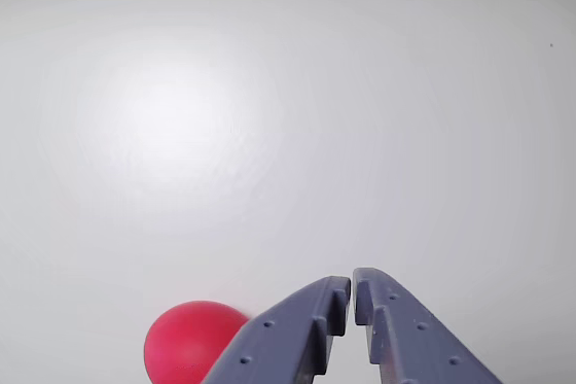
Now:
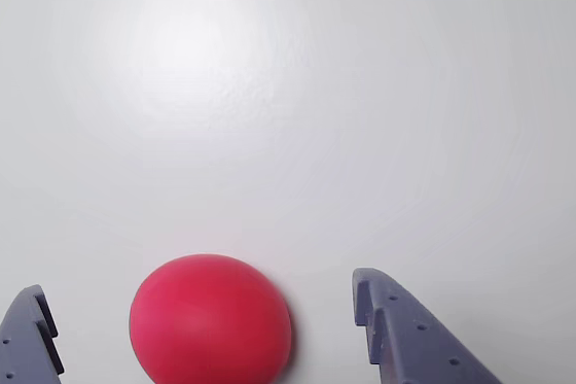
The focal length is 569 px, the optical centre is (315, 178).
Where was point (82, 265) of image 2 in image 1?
[102, 318]
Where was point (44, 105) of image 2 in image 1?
[58, 193]
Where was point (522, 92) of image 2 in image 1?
[444, 142]
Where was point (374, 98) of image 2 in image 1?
[320, 164]
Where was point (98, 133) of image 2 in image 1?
[104, 213]
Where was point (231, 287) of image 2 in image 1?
[219, 322]
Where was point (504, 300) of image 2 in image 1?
[448, 315]
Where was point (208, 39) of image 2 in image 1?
[183, 131]
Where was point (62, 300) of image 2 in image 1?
[88, 348]
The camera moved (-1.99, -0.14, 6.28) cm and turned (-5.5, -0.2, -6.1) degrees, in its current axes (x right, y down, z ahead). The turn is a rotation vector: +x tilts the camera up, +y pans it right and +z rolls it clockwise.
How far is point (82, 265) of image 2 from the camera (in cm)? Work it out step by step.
In image 1: (102, 318)
Lens distortion: too large to triangulate
Estimated depth: about 24.1 cm
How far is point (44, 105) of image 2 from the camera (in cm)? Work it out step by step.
In image 1: (58, 193)
Lens distortion: too large to triangulate
Estimated depth: about 24.2 cm
